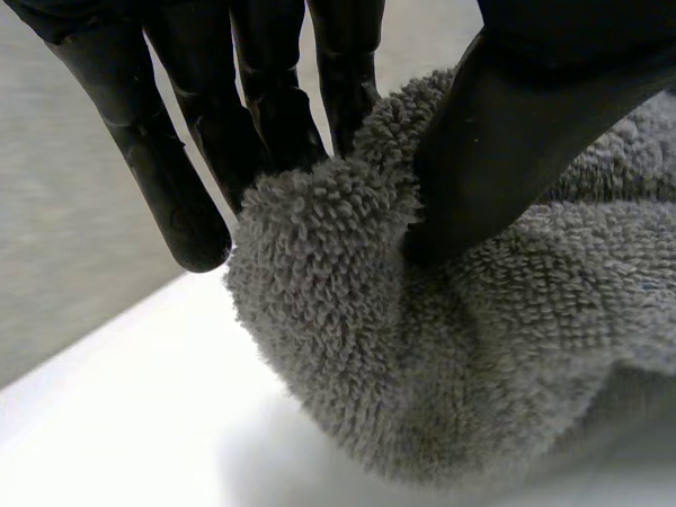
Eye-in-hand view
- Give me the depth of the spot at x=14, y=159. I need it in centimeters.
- ~48.6cm
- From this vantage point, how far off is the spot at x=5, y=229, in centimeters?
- ~48.8cm
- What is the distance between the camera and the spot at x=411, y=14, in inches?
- ~30.2in
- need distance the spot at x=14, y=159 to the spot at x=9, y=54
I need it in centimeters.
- ~11.2cm
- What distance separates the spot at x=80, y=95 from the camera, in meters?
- ~0.515m
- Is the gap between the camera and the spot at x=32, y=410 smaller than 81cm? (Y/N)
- Y
